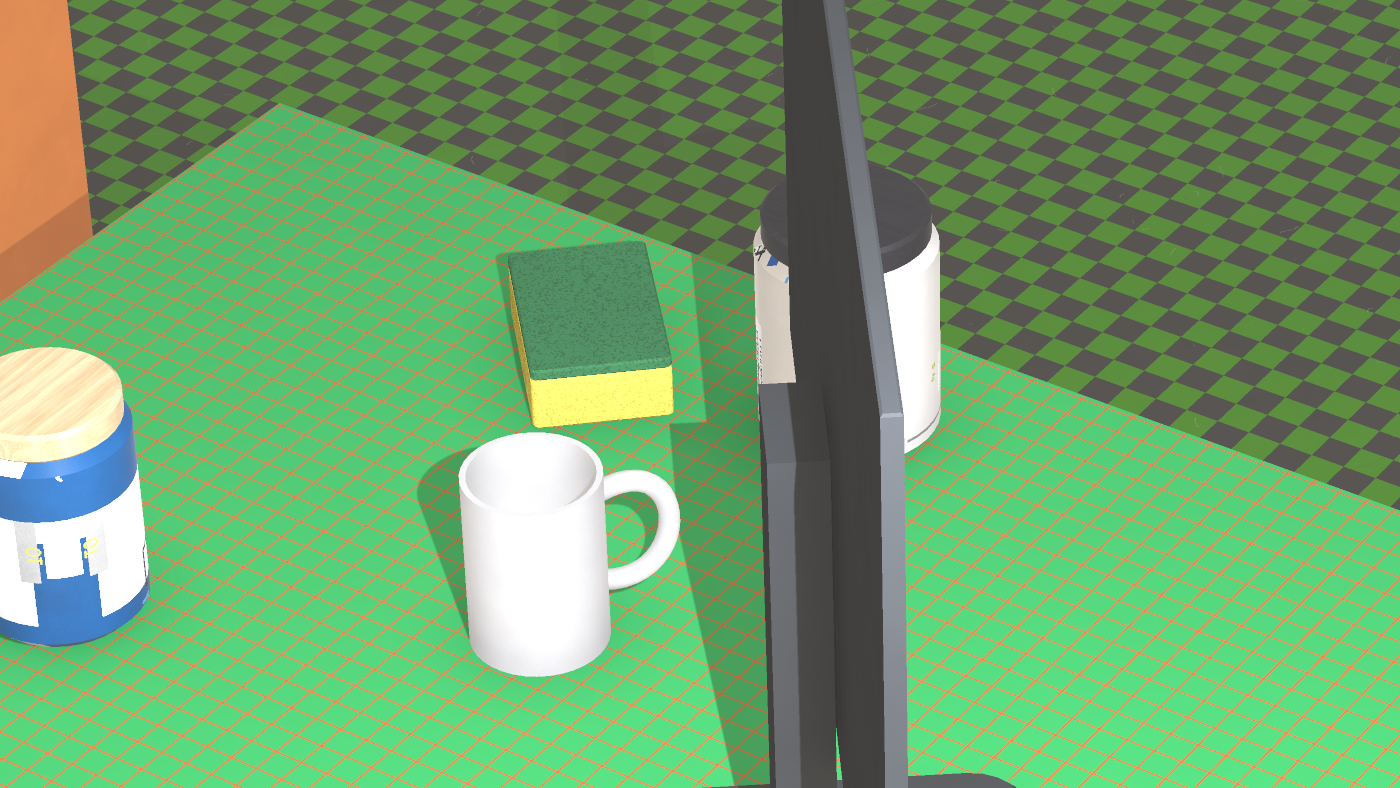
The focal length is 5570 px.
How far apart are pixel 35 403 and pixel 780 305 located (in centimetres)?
35.6

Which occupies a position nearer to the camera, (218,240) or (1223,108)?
(218,240)

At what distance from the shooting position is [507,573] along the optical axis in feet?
8.218

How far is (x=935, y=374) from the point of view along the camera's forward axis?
8.723ft

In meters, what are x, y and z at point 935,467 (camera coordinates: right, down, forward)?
(0.112, 0.035, 2.660)

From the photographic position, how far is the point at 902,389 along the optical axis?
2638 mm

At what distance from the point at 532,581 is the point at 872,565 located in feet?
1.865

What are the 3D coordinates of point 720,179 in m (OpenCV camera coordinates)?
(0.016, -0.164, 4.254)

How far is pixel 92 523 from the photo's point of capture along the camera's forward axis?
8.287 feet

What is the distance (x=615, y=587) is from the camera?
255.6cm

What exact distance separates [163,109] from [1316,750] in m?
2.046

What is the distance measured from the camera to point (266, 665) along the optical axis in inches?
100.35

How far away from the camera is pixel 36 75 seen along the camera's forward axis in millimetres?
3028

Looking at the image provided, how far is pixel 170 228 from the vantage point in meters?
2.852

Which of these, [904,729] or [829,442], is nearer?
[904,729]

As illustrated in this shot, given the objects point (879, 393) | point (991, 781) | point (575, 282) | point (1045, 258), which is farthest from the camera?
point (1045, 258)

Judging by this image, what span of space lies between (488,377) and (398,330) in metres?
0.063

